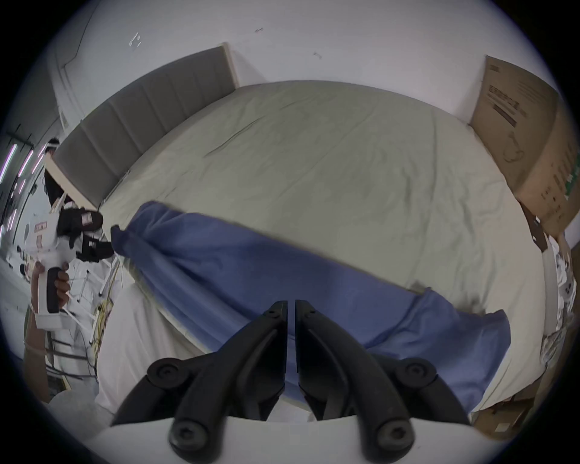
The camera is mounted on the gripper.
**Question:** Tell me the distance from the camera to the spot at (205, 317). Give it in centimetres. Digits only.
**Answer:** 17.5

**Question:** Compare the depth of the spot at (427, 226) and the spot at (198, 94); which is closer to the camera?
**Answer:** spot at (427, 226)

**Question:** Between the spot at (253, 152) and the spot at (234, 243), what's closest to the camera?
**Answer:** spot at (234, 243)

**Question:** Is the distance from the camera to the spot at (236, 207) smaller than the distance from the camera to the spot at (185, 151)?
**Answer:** Yes.

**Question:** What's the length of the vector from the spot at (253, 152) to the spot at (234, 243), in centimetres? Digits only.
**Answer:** 22.8

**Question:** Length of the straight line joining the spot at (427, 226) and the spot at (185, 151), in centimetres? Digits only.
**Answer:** 61.9

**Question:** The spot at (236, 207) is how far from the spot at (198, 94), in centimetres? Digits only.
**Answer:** 92.2

